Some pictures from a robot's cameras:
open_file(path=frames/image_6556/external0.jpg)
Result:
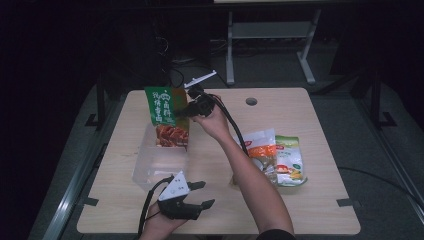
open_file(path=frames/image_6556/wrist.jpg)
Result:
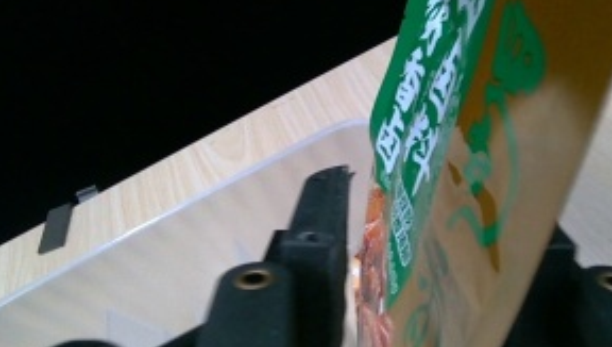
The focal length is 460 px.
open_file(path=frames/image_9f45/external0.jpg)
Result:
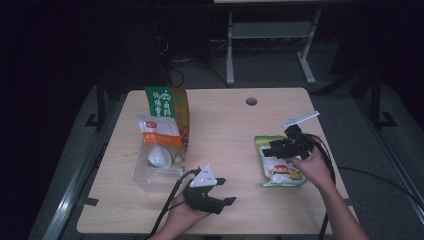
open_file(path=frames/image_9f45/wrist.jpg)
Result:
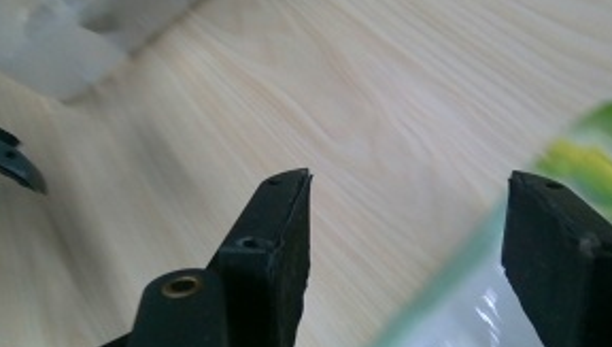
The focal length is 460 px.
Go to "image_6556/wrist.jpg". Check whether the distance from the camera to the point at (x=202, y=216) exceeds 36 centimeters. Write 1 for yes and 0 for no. 0
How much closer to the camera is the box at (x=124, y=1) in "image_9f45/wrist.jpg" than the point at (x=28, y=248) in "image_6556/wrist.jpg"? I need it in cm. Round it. 11
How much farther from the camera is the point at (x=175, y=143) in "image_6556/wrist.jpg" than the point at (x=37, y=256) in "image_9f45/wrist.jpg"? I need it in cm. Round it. 60
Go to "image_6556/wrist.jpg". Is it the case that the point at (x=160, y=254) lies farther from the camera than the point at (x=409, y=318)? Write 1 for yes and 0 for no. 1
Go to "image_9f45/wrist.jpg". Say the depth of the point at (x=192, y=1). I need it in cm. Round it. 32
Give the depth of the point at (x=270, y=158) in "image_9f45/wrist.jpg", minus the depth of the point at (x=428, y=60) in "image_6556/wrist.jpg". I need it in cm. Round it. 9
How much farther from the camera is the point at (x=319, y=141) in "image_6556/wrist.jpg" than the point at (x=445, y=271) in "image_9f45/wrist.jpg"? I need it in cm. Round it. 5
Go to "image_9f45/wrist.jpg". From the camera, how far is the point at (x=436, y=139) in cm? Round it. 22
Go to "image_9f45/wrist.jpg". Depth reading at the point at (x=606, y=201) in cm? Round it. 15
